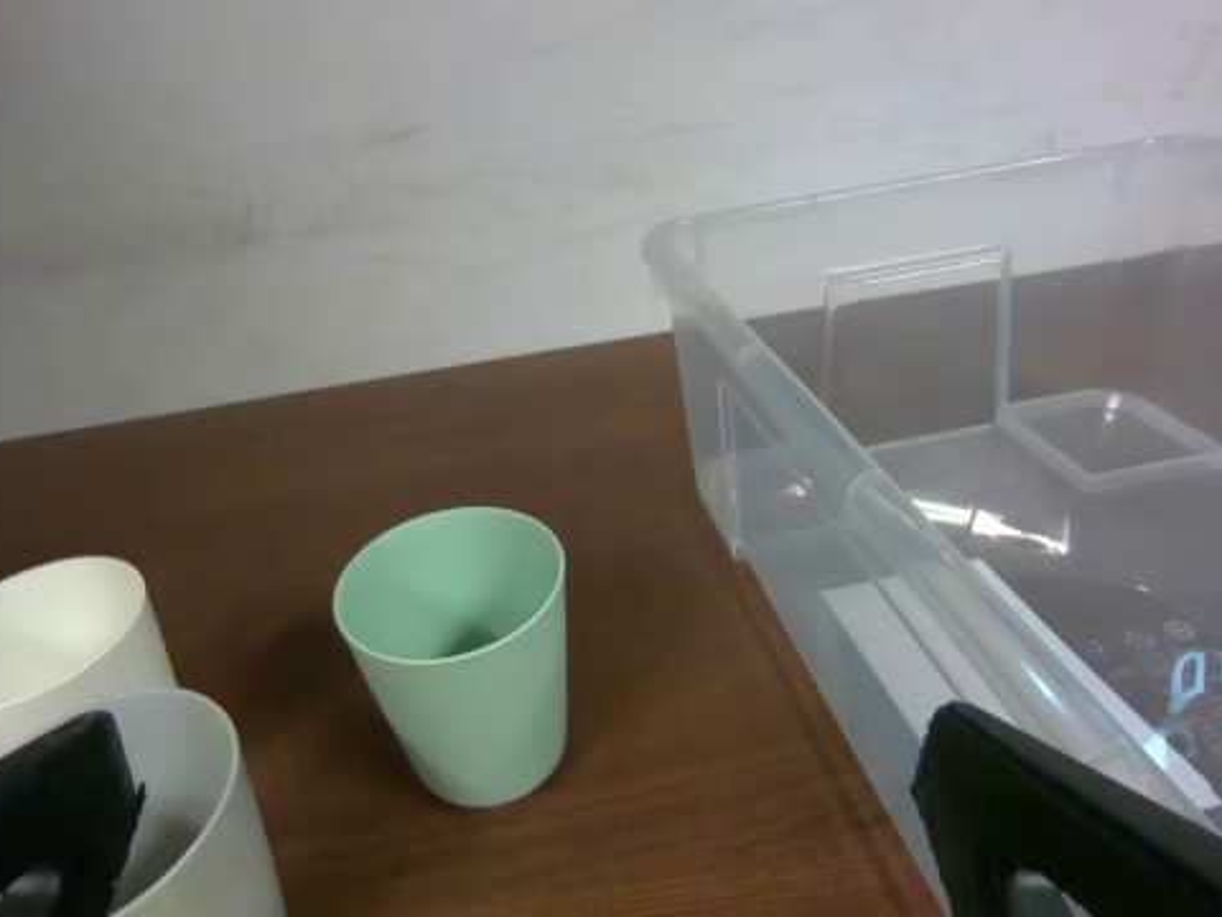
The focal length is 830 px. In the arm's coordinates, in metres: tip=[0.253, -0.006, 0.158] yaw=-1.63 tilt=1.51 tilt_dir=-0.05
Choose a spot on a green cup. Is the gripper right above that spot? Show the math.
Green cup: at (449, 594)
Where the gripper would land: below the picture
Gap right in the picture ≈ -0.049 m
Gap up in the picture ≈ 0.182 m
Picture right, in the arm's axes = (cos(yaw), sin(yaw)) = (cos(-1.63), sin(-1.63)) = (-0.059, -0.998)
Picture up, in the arm's axes = (-sin(yaw), cos(yaw)) = (0.998, -0.059)
Move = gap right × picture right + gap up × picture up = -0.049 × (-0.059, -0.998) + 0.182 × (0.998, -0.059) = (0.185, 0.038) m
Target = tip + move = (0.253, -0.006) + (0.185, 0.038) = (0.438, 0.032) m
Length of the move = √(0.185² + 0.038²) = 0.189 m
Lined up (within 0.02 m)? 0.189 ≥ 0.02, so no
